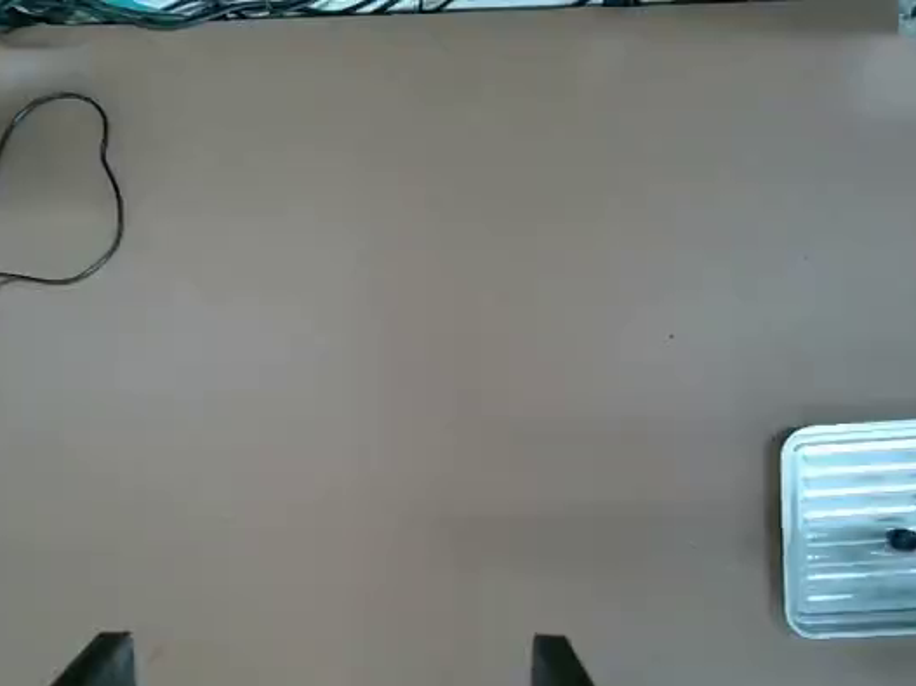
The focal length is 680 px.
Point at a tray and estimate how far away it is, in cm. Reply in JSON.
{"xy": [840, 573], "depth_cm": 62.7}
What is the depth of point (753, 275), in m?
0.619
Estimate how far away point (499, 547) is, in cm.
64.0
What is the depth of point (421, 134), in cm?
62.2
